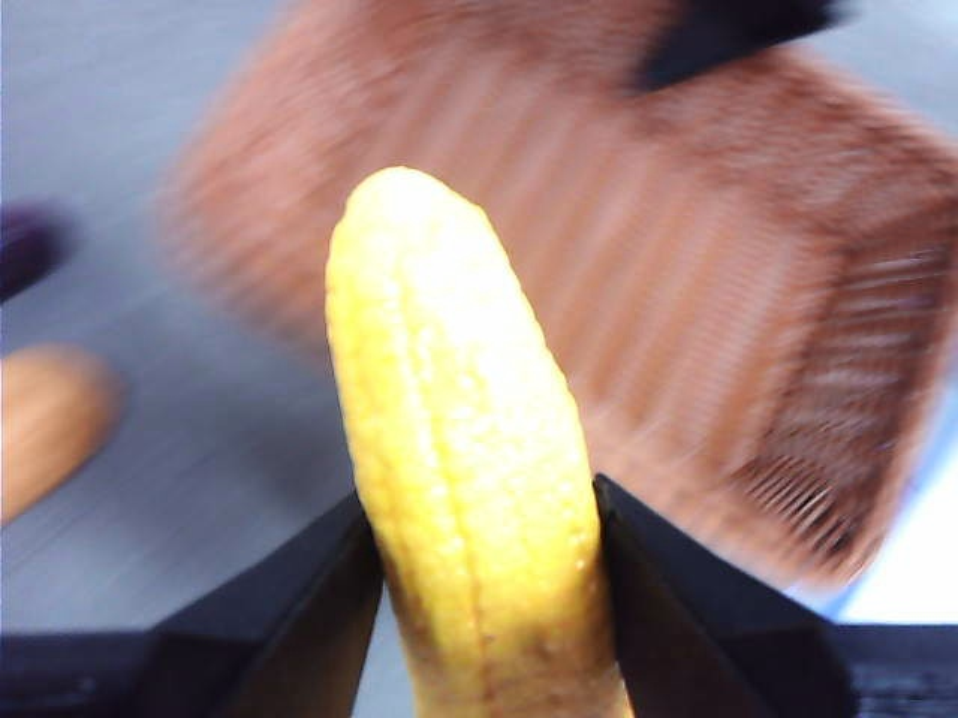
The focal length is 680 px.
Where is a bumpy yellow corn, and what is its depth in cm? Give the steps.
Pixel: (457, 465)
Edges: (354, 472), (581, 429)
Size in the image = √((581 - 354)² + (472 - 429)²) = 231 px
Real size ≈ 3.5 cm
Depth = focal length · real size / size in the image = 680 · 3.5 / 231 = 10.3 cm
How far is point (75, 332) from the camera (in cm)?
36.5
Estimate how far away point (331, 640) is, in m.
0.10
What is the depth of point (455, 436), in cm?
9.5
